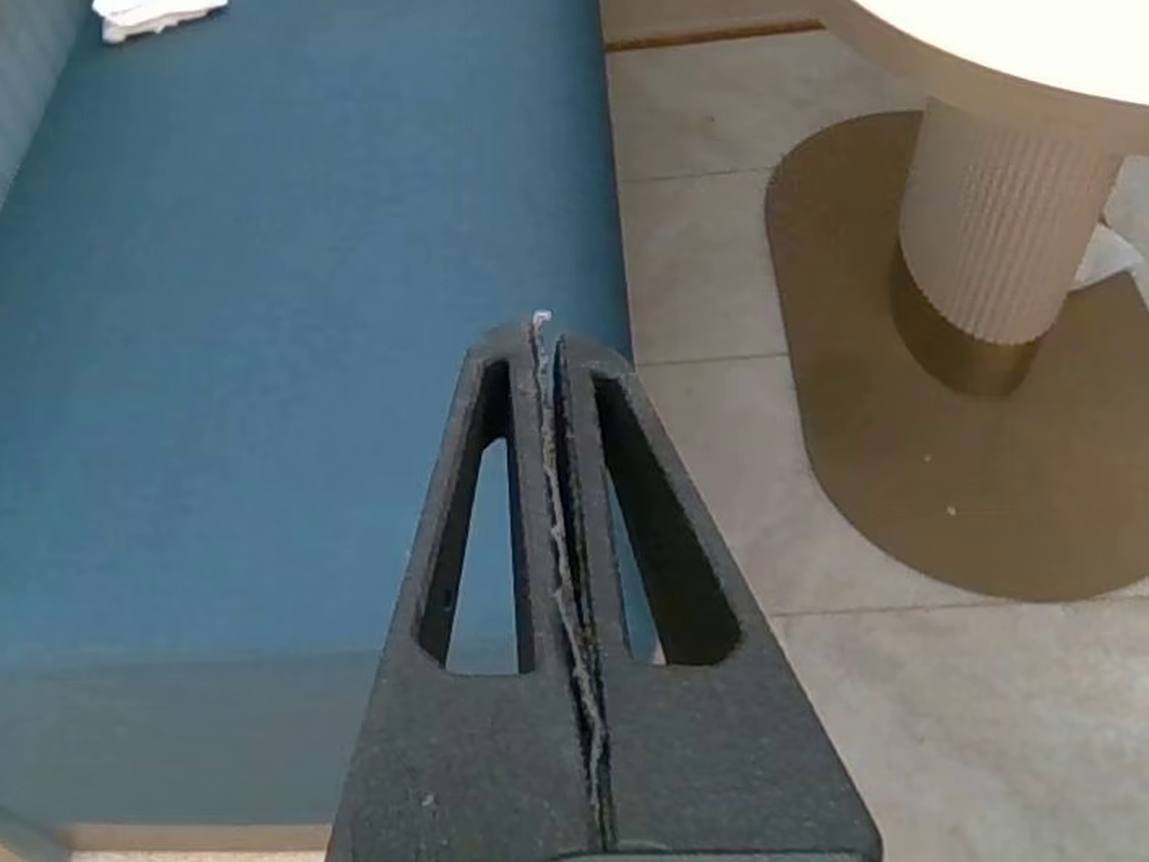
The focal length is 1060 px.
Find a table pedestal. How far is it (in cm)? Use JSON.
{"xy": [997, 412], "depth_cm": 110.9}
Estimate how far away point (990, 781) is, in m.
0.908
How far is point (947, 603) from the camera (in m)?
1.006
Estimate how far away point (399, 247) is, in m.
0.803
